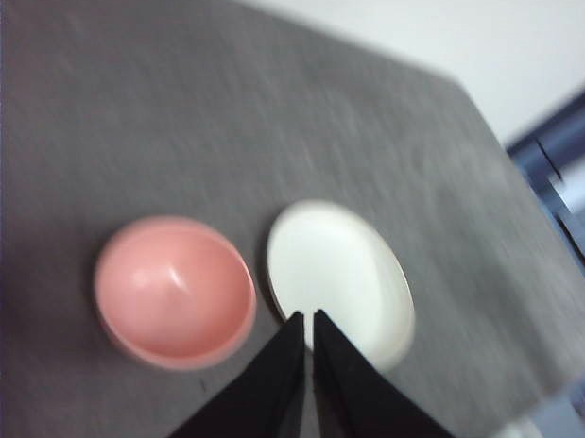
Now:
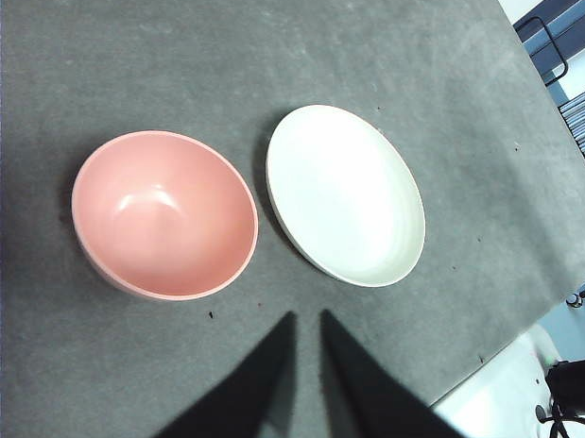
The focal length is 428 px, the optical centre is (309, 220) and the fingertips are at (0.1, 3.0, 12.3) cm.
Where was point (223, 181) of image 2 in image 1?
[227, 266]
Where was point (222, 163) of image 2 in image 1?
[227, 251]
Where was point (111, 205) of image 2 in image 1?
[129, 283]
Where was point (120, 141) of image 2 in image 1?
[144, 230]
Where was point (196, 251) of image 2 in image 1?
[197, 324]
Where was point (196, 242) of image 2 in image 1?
[198, 316]
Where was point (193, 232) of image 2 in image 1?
[196, 308]
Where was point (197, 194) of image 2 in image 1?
[203, 277]
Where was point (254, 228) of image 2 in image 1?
[251, 308]
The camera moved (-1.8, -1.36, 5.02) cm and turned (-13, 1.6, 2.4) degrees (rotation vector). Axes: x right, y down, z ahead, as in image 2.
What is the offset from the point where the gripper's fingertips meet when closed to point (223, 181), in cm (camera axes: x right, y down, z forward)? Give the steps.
Same point in image 1: (227, 266)
Lens distortion: small
Corrected for the turn = (227, 266) rotated by (13, -1.6, -2.4) degrees = (214, 172)
Disparity in x = 214 - 223 = -9 px, too small to triangulate
Depth by eye ≈ 33.9 cm
Right of the camera = (x - centre x) * depth / focal length = (223 - 309) * 33.9 / 428 = -6.8 cm
Down from the camera = (y - centre y) * depth / focal length = (181 - 220) * 33.9 / 428 = -3.1 cm
From the fingertips = (right, down, depth) - fingertips = (-6.8, -3.1, 33.9) - (0.1, 3.0, 12.3) = (-6.9, -6.1, 21.6) cm
If I closed now, would that point be between the fingertips? no
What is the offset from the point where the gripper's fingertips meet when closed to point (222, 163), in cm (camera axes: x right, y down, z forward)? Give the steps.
Same point in image 1: (227, 251)
Lens distortion: small
Corrected for the turn = (227, 251) rotated by (13, -1.6, -2.4) degrees = (213, 157)
Disparity in x = 213 - 222 = -9 px, too small to triangulate
Depth by eye ≈ 33.5 cm
Right of the camera = (x - centre x) * depth / focal length = (222 - 309) * 33.5 / 428 = -6.8 cm
Down from the camera = (y - centre y) * depth / focal length = (163 - 220) * 33.5 / 428 = -4.5 cm
From the fingertips = (right, down, depth) - fingertips = (-6.8, -4.5, 33.5) - (0.1, 3.0, 12.3) = (-6.9, -7.5, 21.2) cm
If I closed now, would that point be between the fingertips? no
